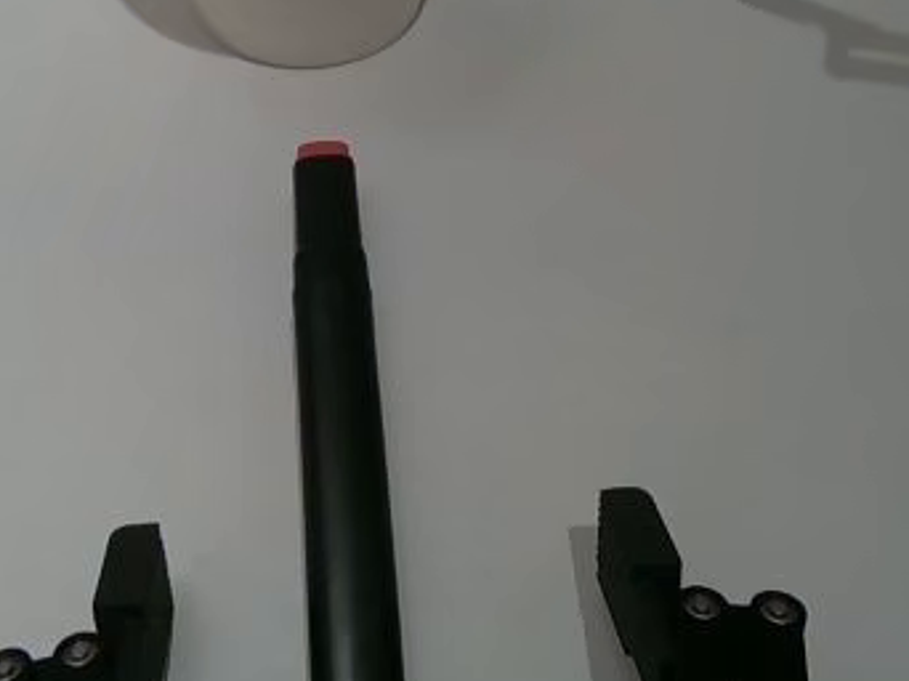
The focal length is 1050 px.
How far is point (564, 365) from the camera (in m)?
0.214
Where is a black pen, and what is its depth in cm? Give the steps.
Location: (346, 453)
Opposite edges: (301, 455), (384, 452)
Size in the image = √((384 - 301)² + (455 - 452)²) = 83 px
Real size ≈ 1.5 cm
Depth = focal length × real size / size in the image = 1050 × 1.5 / 83 = 19.0 cm
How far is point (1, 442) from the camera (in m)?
0.202
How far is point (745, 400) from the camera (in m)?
0.210
